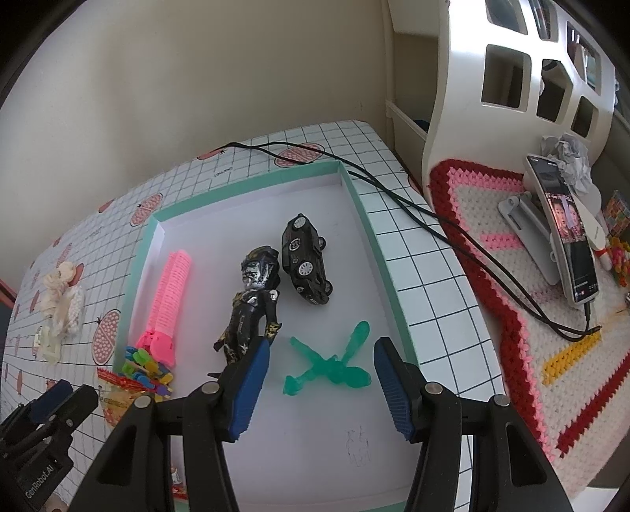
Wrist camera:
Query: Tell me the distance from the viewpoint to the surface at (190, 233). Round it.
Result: It's 0.24m away.
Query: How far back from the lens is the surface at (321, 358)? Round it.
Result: Around 0.15m.
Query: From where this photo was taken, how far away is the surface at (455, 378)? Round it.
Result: 0.14m or so.
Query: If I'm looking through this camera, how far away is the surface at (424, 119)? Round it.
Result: Close to 0.39m.
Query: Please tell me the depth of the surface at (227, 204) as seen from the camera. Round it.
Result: Its depth is about 0.25m.
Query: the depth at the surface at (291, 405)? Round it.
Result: Estimated at 0.14m.
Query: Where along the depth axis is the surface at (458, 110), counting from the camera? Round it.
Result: Approximately 0.15m.
